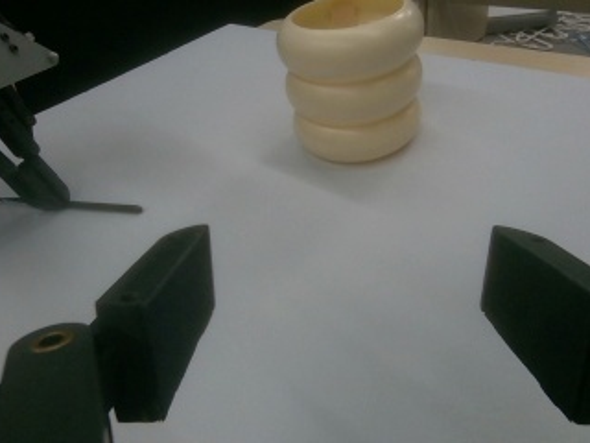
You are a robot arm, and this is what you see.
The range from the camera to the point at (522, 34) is 1925 millimetres.
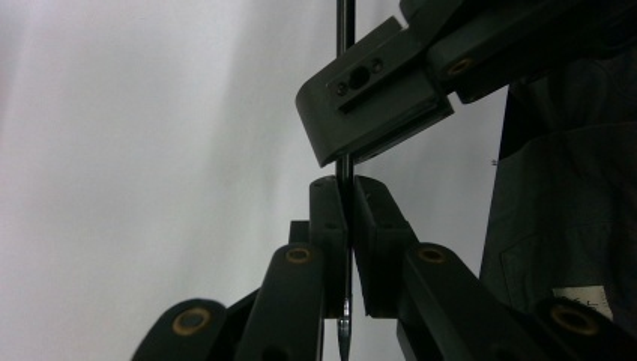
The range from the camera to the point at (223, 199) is 166 millimetres.
